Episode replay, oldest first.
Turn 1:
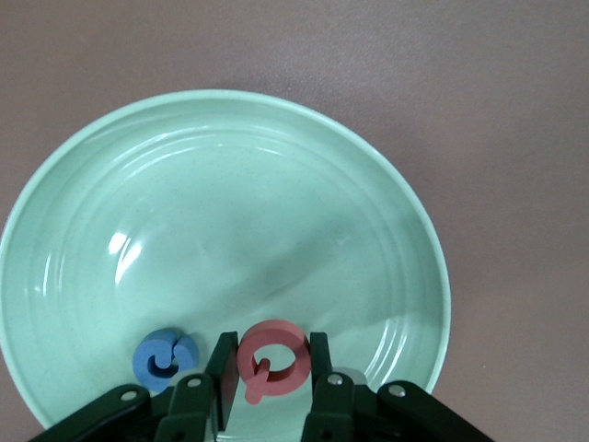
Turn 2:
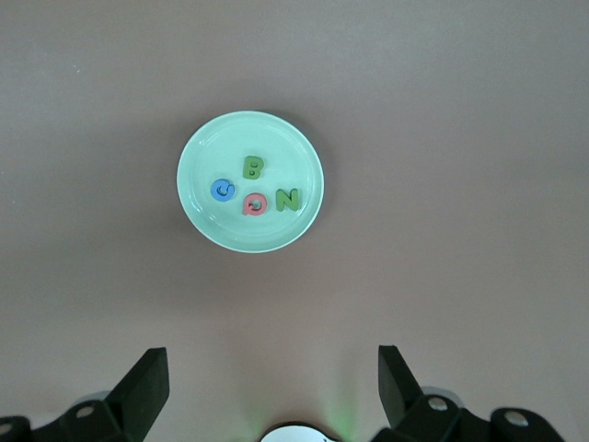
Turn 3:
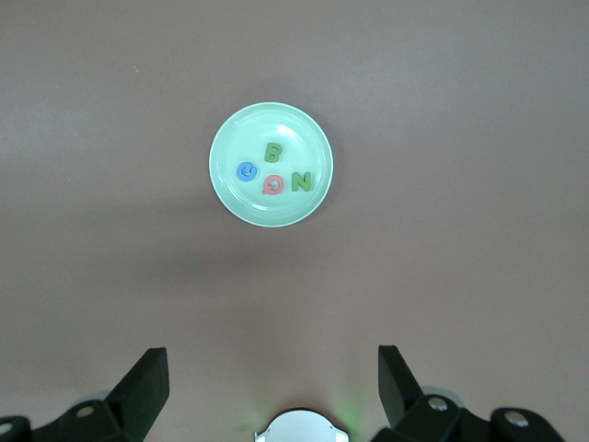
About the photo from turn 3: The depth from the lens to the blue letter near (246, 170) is 58.9 cm.
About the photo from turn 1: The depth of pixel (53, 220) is 15.6 cm.
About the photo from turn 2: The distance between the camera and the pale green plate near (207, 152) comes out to 48.6 cm.
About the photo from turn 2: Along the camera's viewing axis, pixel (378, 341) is 61.0 cm out.
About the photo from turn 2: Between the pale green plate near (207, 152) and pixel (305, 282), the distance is 24.7 cm.
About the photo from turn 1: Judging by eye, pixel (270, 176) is 16.3 cm from the camera.
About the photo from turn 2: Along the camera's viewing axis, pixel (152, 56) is 44.6 cm out.
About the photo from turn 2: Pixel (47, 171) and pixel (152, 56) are 22.5 cm apart.
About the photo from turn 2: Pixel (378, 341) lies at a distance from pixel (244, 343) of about 23.0 cm.
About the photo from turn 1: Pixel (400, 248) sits 16.1 cm from the camera.
